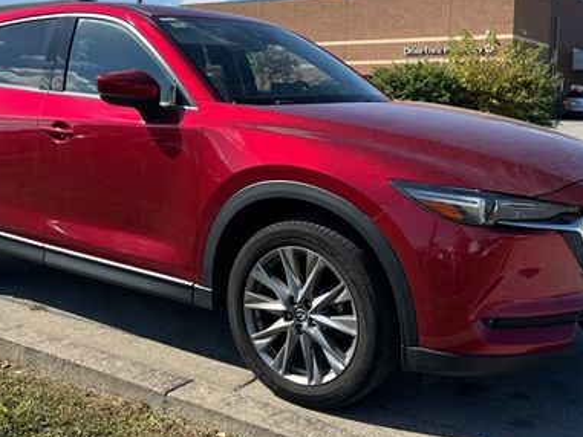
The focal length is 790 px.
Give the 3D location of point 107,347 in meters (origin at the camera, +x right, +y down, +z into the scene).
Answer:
(-0.92, 0.64, 3.96)

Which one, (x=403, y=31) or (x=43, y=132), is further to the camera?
(x=403, y=31)

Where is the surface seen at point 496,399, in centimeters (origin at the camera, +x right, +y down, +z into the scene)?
(90, 80, 356)

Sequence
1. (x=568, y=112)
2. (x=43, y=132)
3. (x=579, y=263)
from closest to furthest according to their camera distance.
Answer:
1. (x=579, y=263)
2. (x=43, y=132)
3. (x=568, y=112)

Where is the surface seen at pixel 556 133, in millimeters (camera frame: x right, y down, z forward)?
(1281, -413, 3829)

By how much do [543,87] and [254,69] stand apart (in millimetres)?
13937

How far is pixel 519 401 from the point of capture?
140 inches

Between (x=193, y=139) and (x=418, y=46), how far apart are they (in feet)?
150

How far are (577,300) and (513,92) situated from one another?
13.9m

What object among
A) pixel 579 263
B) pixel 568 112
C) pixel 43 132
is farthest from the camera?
pixel 568 112

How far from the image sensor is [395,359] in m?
3.15

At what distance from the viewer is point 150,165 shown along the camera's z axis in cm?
363

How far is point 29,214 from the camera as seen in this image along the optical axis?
4.26 m

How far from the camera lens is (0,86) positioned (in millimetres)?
4505

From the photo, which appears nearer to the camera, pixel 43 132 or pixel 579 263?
pixel 579 263

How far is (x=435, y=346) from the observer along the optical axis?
9.77 feet

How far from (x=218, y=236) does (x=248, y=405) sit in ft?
2.37

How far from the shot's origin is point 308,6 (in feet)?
172

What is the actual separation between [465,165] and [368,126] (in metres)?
0.48

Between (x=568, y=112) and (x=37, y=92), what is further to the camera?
(x=568, y=112)

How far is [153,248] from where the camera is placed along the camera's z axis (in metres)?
3.70

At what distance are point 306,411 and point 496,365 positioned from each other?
810mm

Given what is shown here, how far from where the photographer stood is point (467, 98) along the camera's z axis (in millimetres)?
16303
